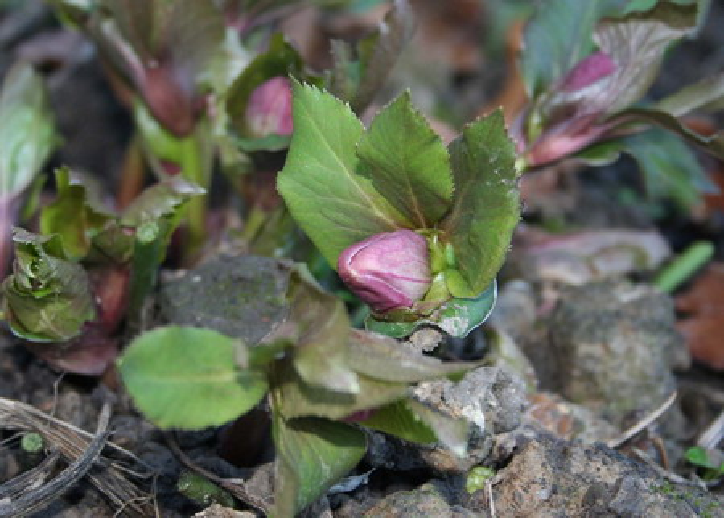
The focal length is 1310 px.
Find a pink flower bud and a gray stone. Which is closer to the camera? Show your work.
Pink flower bud: at (388, 269), depth ≈ 32.7 cm
Gray stone: at (617, 348), depth ≈ 41.6 cm
Comparison: 32.7 < 41.6
Answer: pink flower bud
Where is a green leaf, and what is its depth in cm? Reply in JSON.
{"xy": [483, 203], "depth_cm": 32.0}
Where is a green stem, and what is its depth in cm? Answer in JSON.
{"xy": [200, 177], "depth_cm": 42.7}
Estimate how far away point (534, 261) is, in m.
0.472
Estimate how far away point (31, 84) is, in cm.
42.7
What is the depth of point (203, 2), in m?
0.392
